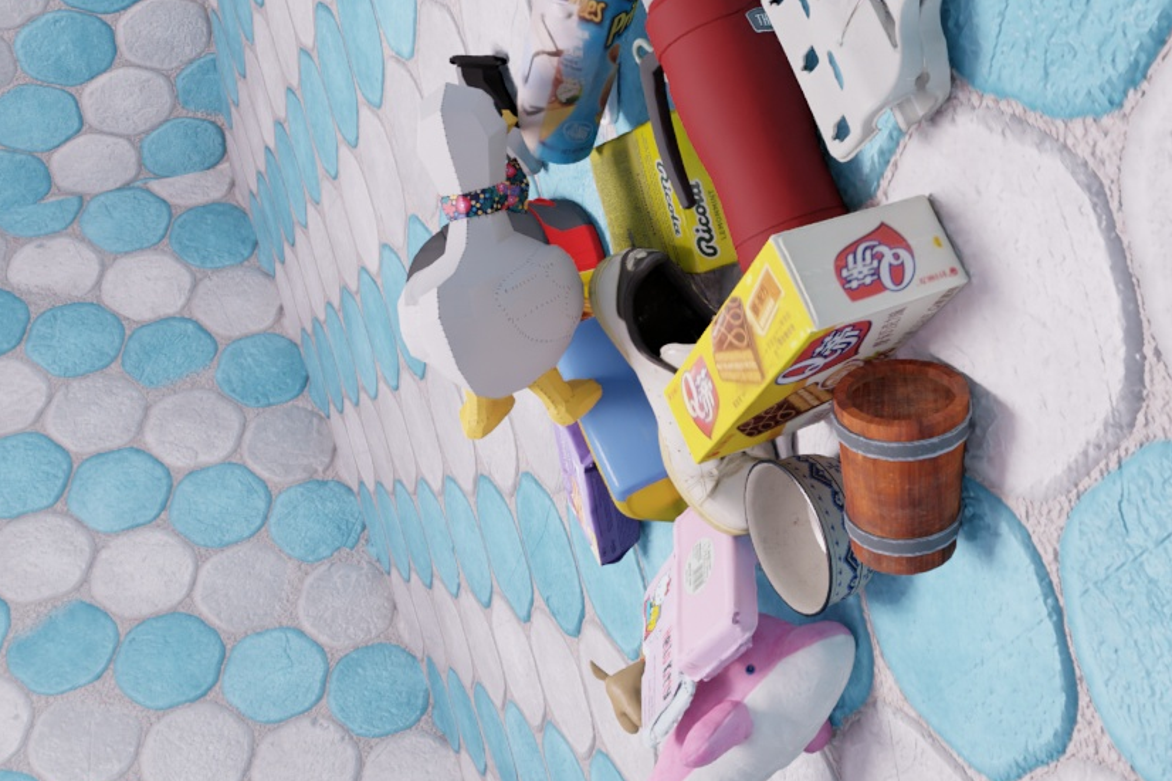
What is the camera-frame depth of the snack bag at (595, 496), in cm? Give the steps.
Edge pixels: (553, 427), (620, 560)
Actual span across the view ≈ 14.9 cm
Apparent span = √((620 − 553)² + (560 − 427)²) = 149 px
Focal length ≈ 1300 px
Depth = focal length × actual span / apparent span = 1300 × 14.9 / 149 = 130.0 cm
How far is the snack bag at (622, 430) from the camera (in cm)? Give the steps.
Edge pixels: (579, 322), (663, 520)
Actual span across the view ≈ 19.1 cm
Apparent span = √((663 − 579)² + (520 − 322)²) = 215 px
Depth = focal length × actual span / apparent span = 1300 × 19.1 / 215 = 115.5 cm
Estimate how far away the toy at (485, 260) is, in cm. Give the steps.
Edge pixels: (444, 84), (501, 422)
Actual span across the view ≈ 25.9 cm
Apparent span = √((501 − 444)² + (422 − 84)²) = 343 px
Depth = focal length × actual span / apparent span = 1300 × 25.9 / 343 = 98.2 cm
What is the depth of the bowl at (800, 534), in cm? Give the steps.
Edge pixels: (777, 458), (821, 612)
Actual span across the view ≈ 11.4 cm
Apparent span = √((821 − 777)² + (612 − 458)²) = 160 px
Depth = focal length × actual span / apparent span = 1300 × 11.4 / 160 = 92.6 cm
